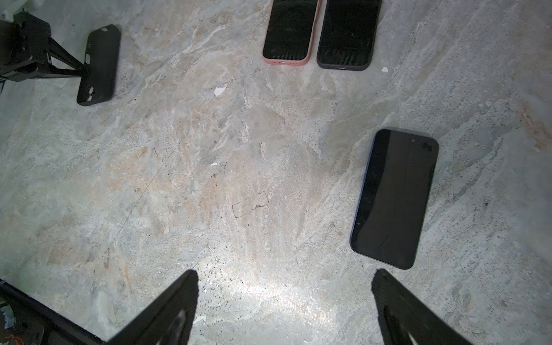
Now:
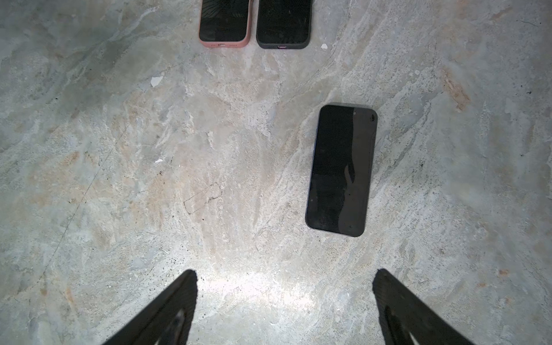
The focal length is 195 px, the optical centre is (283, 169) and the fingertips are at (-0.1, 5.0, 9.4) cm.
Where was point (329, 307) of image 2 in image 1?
[367, 337]
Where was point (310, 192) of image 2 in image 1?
[358, 215]
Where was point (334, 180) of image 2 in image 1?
[384, 206]
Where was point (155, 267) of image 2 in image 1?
[200, 262]
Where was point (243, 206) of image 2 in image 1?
[288, 218]
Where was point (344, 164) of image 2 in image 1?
[396, 191]
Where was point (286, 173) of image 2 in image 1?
[333, 192]
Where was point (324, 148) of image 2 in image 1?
[375, 172]
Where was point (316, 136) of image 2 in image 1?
[369, 159]
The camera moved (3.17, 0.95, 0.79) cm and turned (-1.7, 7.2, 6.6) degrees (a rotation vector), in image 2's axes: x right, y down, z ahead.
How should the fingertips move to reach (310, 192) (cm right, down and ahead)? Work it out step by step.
In image 1: (358, 215)
Lens distortion: small
Without the rotation = (358, 215) rotated by (1.7, -7.2, -6.6) degrees = (335, 200)
Shift in x = 335 − 310 = 25 px
Pixels from centre = 335 − 283 = 52 px
Depth = (focal length × move right − pixels from centre × move ahead) ÷ shift = (195 × 3.17 − 52 × 0.79) ÷ 25 = (618.15 − 41.08) ÷ 25 = 577.07 ÷ 25 = 23.1 cm
Right of the camera ≈ 3.3 cm
Down from the camera ≈ 2.5 cm
From the fingertips = (right, down, depth) − fingertips = (3.3, 2.5, 23.1) − (-0.1, 5.0, 9.4) = (3.4, -2.5, 13.7) cm
If I closed now, would that point be between the fingertips? no
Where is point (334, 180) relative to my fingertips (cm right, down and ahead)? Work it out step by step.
In image 1: (384, 206)
Lens distortion: small
Without the rotation = (384, 206) rotated by (1.7, -7.2, -6.6) degrees = (357, 188)
Shift in x = 357 − 334 = 23 px
Pixels from centre = 357 − 283 = 74 px
Depth = (focal length × move right − pixels from centre × move ahead) ÷ shift = (195 × 3.17 − 74 × 0.79) ÷ 23 = (618.15 − 58.46) ÷ 23 = 559.69 ÷ 23 = 24.3 cm
Right of the camera ≈ 6.4 cm
Down from the camera ≈ 1.2 cm
From the fingertips = (right, down, depth) − fingertips = (6.4, 1.2, 24.3) − (-0.1, 5.0, 9.4) = (6.5, -3.8, 14.9) cm
If I closed now, would that point be between the fingertips? no
